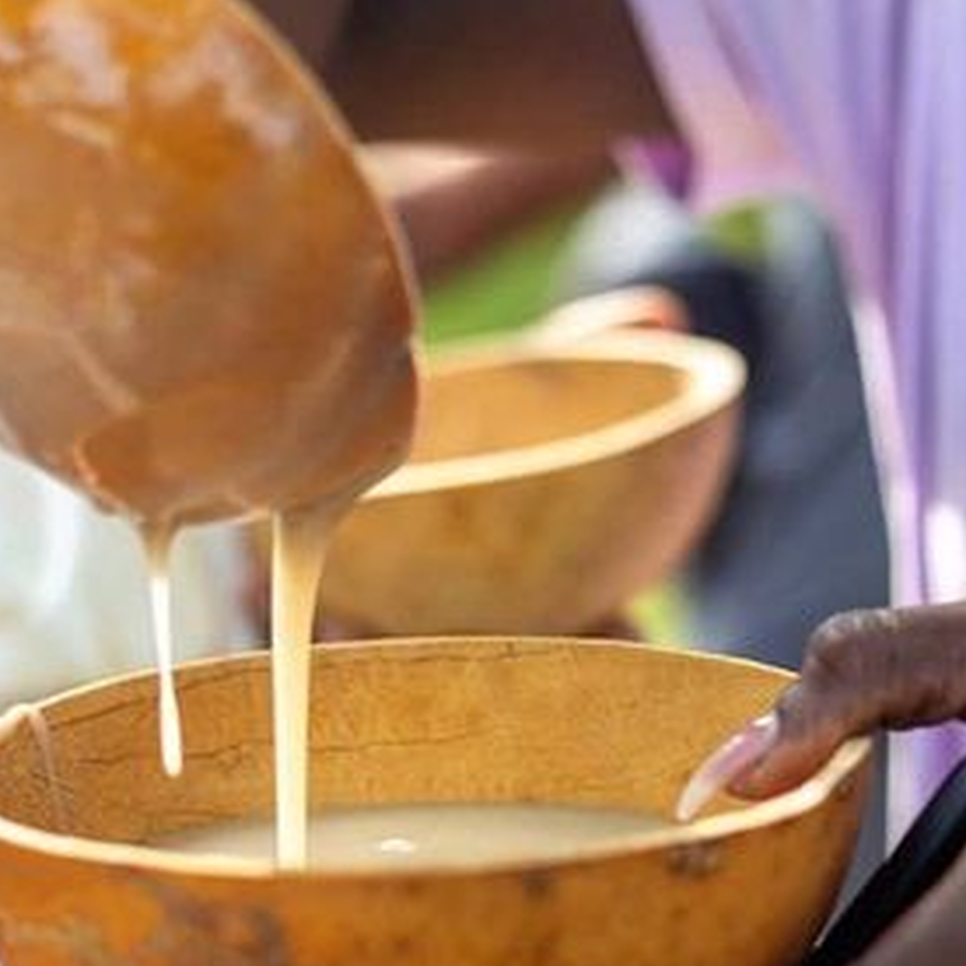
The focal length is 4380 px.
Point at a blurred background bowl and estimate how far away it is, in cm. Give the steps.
Location: (540, 484)
Edge pixels: (323, 610), (740, 372)
Span in the image = √((740 - 323)² + (610 - 372)²) = 480 px
Physical span ≈ 14.0 cm
Distance = focal length × physical span / span in the image = 4380 × 14.0 / 480 = 127.8 cm
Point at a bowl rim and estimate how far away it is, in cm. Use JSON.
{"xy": [439, 873], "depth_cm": 83.4}
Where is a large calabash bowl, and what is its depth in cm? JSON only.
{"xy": [393, 950], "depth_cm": 83.9}
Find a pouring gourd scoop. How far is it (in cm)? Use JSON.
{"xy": [134, 222], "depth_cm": 85.2}
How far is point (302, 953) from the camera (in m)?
0.842
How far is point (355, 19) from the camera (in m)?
1.311
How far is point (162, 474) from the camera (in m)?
0.891
